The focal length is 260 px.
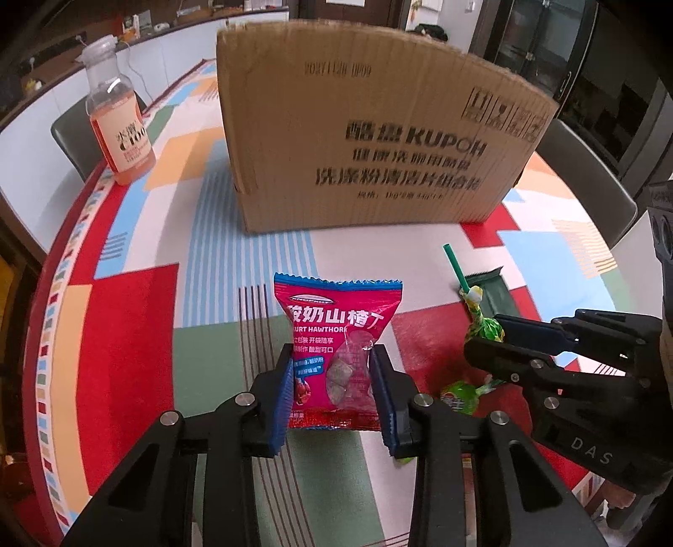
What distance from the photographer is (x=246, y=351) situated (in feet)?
0.501

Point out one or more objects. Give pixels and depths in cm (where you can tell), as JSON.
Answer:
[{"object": "cardboard box", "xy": [370, 139], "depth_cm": 13.5}, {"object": "patterned tablecloth", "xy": [125, 336], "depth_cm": 14.4}, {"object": "bottle", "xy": [117, 118]}, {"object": "red hawthorn packet", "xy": [336, 349], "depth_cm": 10.5}]

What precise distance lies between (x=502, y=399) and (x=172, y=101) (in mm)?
695

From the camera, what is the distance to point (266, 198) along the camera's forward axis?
163mm

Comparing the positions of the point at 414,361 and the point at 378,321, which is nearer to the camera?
the point at 378,321

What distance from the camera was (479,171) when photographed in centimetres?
16.4

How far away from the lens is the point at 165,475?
42mm

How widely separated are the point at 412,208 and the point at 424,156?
52 mm

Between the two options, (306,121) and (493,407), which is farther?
(493,407)

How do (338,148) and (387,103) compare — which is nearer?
(387,103)

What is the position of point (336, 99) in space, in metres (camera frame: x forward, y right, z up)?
(0.108, 0.002, 0.097)

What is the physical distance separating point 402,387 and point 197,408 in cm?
12.2

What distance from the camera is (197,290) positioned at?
0.169 metres

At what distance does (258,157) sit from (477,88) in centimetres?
13.9

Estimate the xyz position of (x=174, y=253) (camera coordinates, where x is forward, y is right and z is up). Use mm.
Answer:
(183, -131, 28)

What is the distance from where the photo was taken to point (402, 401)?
0.081m

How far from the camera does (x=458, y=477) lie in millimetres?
45

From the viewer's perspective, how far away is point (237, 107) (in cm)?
10.1
